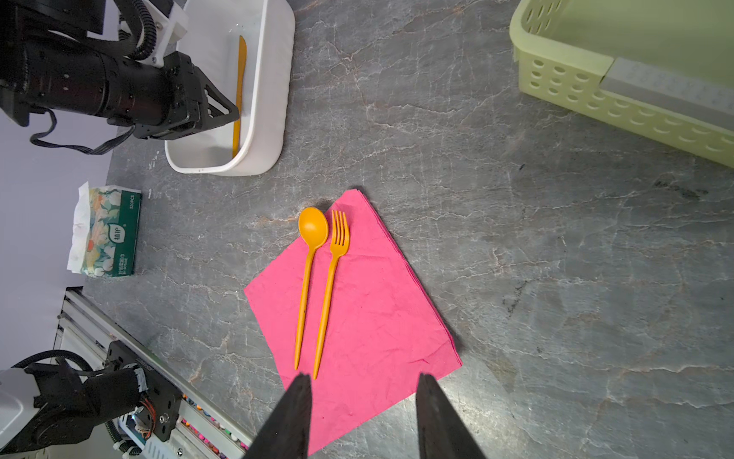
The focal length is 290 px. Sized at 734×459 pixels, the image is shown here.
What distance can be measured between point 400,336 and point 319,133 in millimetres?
238

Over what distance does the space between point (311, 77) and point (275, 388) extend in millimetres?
365

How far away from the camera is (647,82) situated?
157 mm

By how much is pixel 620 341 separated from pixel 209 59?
0.558 meters

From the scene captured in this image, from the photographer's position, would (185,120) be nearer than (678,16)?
No

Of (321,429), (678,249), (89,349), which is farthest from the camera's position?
(89,349)

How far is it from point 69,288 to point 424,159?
784mm

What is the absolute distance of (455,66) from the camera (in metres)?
0.286

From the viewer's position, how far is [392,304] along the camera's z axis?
0.290 meters

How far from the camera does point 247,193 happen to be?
0.396 meters

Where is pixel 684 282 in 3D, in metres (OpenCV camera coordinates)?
(0.224, 0.036, 0.205)

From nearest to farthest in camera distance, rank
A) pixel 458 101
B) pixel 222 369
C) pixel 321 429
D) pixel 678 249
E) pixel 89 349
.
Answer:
pixel 678 249 < pixel 458 101 < pixel 321 429 < pixel 222 369 < pixel 89 349

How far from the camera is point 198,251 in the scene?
431 mm

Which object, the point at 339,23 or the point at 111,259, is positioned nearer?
the point at 339,23

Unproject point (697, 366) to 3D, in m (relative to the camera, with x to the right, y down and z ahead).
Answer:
(0.226, 0.088, 0.200)

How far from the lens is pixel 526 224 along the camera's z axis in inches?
9.80

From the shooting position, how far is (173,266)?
1.487 feet

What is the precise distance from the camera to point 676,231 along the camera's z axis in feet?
0.686

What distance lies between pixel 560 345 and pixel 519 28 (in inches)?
8.69

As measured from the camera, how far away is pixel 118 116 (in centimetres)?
27.1

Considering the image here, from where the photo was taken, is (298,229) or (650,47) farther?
(298,229)

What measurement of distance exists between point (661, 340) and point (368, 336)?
0.230 m

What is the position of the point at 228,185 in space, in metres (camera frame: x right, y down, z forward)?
(-0.202, -0.060, 0.414)
